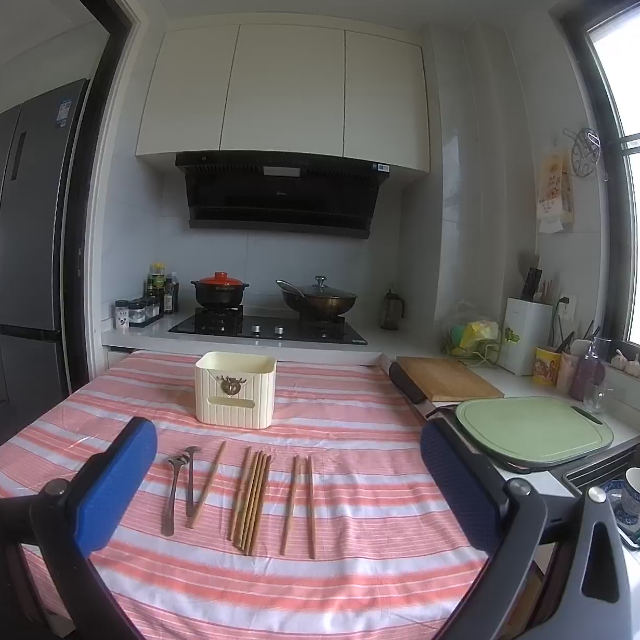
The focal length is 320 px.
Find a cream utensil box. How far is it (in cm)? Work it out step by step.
Position in the image: (233, 385)
Opposite edges: (195, 386), (274, 393)
Span in the image = sqrt((274 - 195)**2 + (393 - 386)**2) = 79 px
Real span ~ 16.3 cm
Depth = focal length * real span / span in the image = 320 * 16.3 / 79 = 66.0 cm
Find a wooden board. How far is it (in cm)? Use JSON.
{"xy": [444, 380], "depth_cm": 75.1}
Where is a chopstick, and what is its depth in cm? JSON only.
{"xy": [213, 472], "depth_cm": 47.0}
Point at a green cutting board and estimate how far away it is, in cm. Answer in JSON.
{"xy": [536, 432], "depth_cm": 46.6}
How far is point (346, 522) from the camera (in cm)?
37.9
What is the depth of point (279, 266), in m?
1.60
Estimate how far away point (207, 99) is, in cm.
108.6
